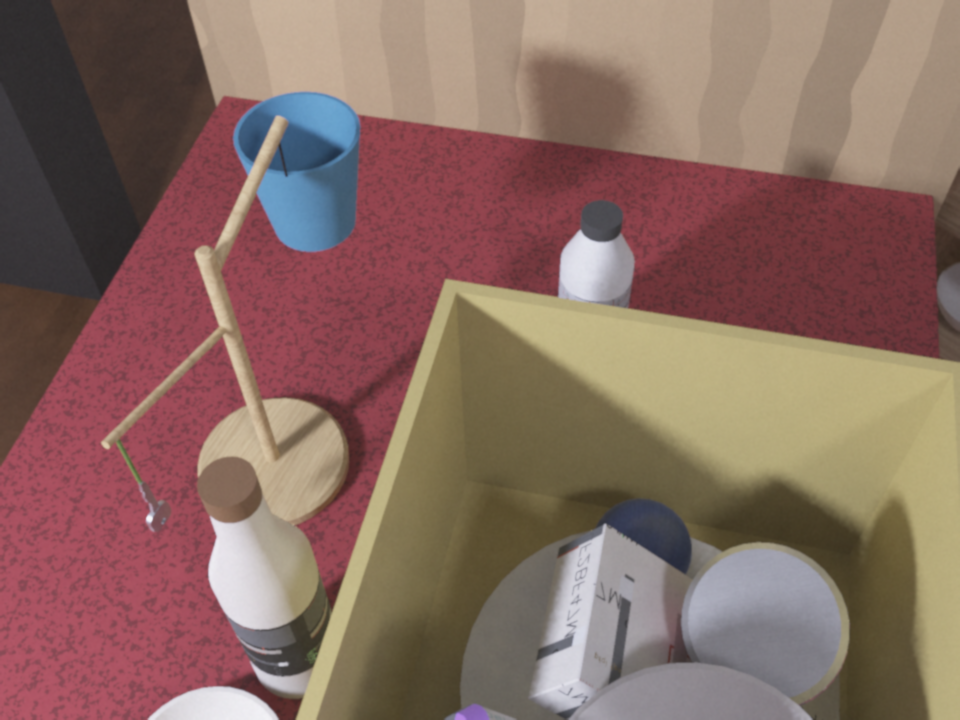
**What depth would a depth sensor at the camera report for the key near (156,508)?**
~65.6cm

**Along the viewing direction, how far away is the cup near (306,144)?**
~75.1cm

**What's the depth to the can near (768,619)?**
~54.1cm

